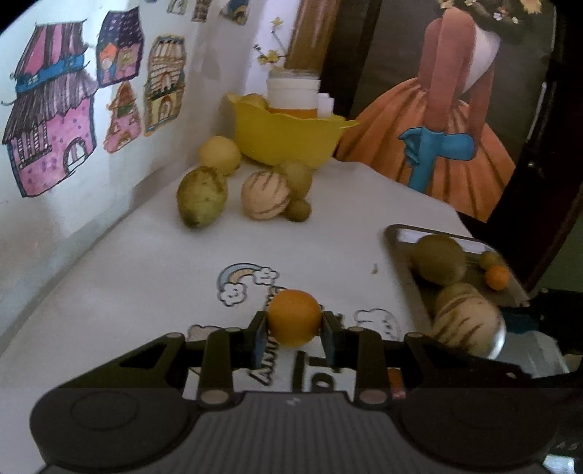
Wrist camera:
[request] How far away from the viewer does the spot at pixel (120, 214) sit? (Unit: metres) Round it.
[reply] 0.22 m
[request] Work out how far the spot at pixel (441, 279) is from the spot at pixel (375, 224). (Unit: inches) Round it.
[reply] 5 in
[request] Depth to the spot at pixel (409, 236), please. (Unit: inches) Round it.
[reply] 13 in
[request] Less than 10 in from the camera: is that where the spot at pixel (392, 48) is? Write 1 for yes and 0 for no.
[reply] 0
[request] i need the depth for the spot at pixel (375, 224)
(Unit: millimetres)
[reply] 346 mm
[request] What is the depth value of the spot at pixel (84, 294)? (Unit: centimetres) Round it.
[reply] 15 cm
